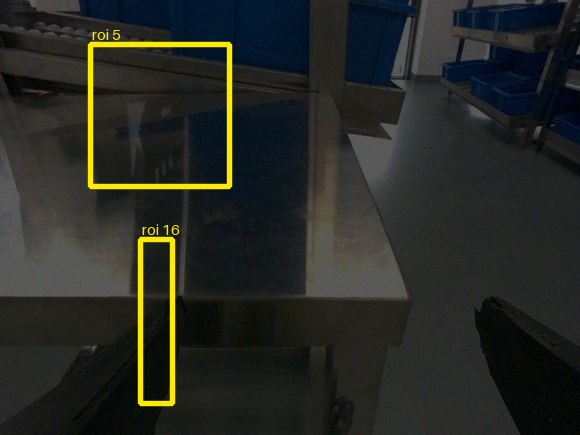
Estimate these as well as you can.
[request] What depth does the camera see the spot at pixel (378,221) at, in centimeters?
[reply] 27.2cm
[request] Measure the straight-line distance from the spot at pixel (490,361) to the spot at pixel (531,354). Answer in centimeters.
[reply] 1.6cm
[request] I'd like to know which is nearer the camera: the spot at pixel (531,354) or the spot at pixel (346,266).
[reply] The spot at pixel (531,354)
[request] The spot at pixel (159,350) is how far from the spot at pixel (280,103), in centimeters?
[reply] 57.4cm
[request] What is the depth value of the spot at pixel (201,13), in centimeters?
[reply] 69.8cm
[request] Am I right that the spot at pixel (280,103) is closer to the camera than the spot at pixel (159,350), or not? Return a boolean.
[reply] False
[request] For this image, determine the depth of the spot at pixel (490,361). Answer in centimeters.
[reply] 9.3cm
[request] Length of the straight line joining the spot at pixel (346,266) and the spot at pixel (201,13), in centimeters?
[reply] 67.9cm
